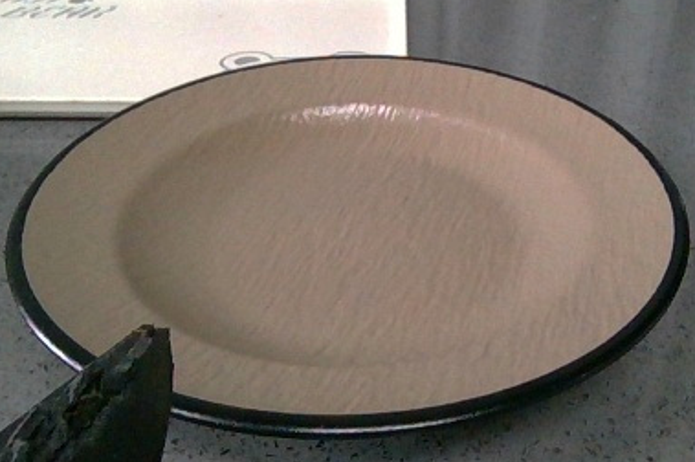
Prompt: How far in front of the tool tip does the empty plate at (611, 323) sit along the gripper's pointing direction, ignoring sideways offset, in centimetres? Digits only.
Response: 7.5

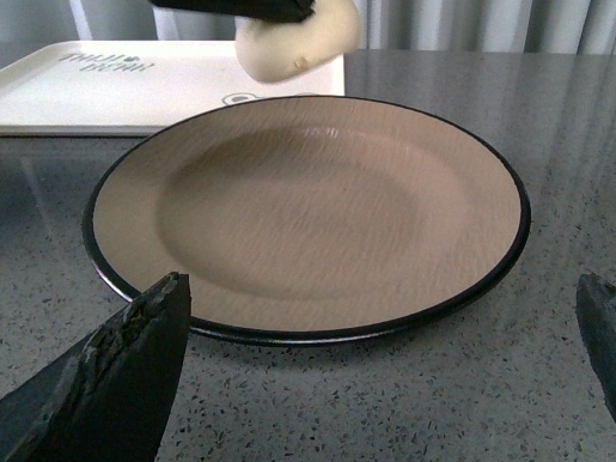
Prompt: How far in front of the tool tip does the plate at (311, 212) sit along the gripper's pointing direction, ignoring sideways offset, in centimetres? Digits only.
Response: 16.1

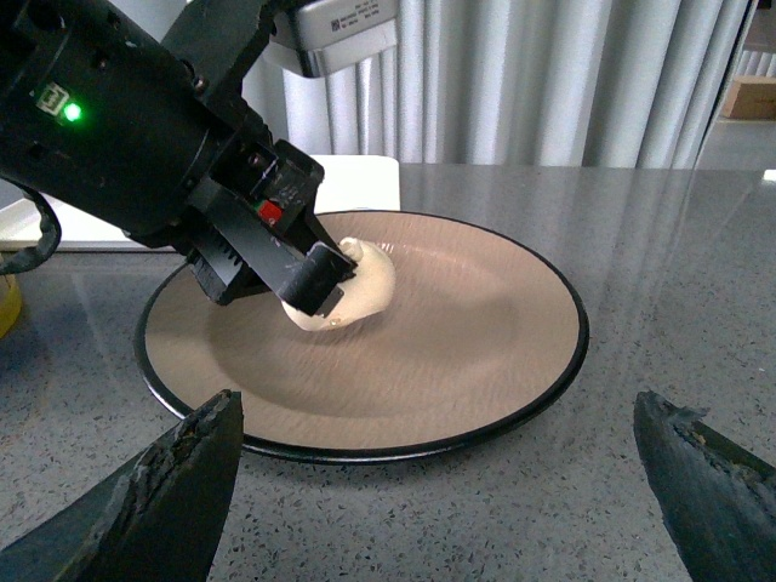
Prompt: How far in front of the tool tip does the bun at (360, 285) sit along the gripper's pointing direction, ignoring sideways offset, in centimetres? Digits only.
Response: 12.6

